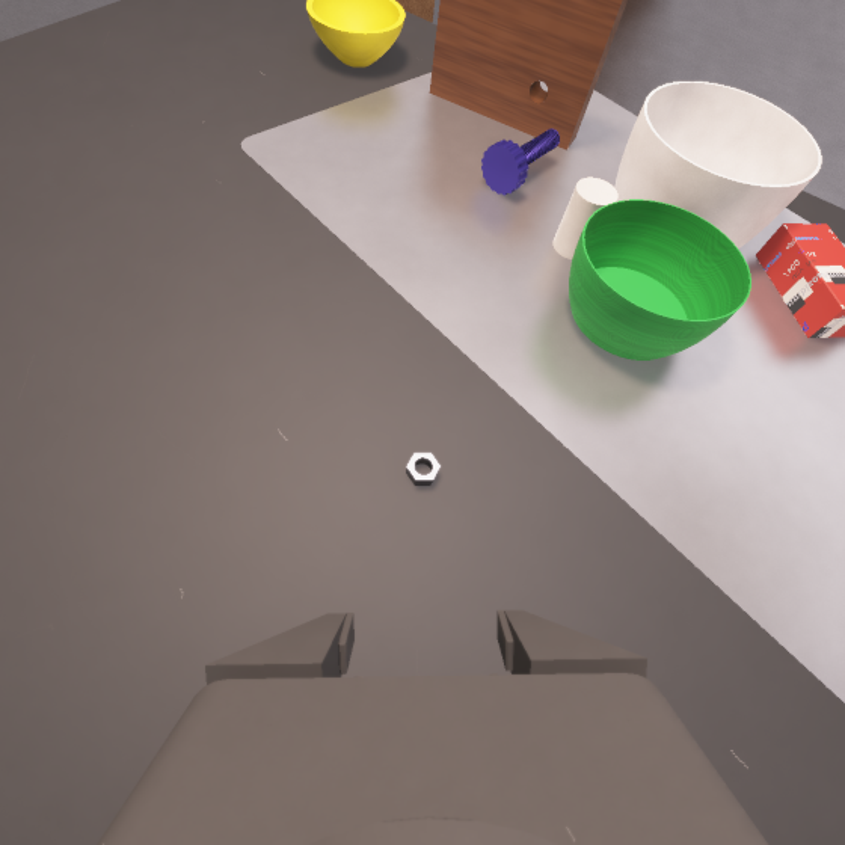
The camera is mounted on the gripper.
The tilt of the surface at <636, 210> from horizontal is 88°.
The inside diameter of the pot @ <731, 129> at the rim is 12.9 cm.
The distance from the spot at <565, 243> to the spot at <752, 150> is 19.9 cm.
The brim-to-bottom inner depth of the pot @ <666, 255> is 5.0 cm.
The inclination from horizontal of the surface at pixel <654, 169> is 88°.
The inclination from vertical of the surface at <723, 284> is 7°.
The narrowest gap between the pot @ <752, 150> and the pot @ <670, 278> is 2.5 cm.
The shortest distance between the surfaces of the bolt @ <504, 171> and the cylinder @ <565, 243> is 4.8 cm.
